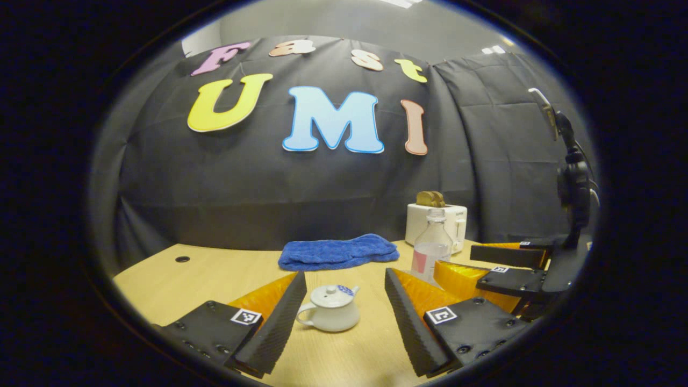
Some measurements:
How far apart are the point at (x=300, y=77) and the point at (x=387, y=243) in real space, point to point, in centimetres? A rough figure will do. Around 84 centimetres
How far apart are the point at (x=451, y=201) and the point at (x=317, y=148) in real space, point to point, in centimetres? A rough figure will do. Around 65 centimetres
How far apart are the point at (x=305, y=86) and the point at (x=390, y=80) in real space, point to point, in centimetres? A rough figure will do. Around 43 centimetres
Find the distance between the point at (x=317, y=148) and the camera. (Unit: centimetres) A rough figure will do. Around 58 centimetres
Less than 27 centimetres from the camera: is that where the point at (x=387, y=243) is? No
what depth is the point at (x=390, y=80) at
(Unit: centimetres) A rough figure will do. Around 66 centimetres
